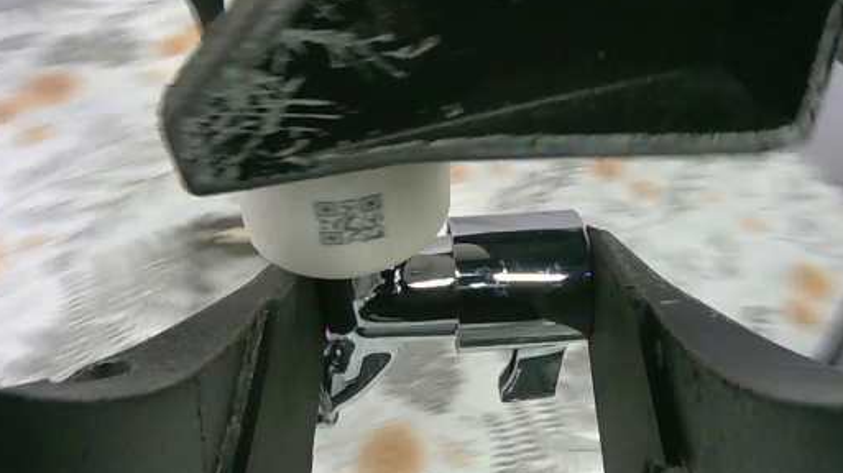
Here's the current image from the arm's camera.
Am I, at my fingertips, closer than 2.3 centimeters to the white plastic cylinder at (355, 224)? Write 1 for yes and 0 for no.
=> 0
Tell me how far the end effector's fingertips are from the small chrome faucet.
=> 2.2 centimeters
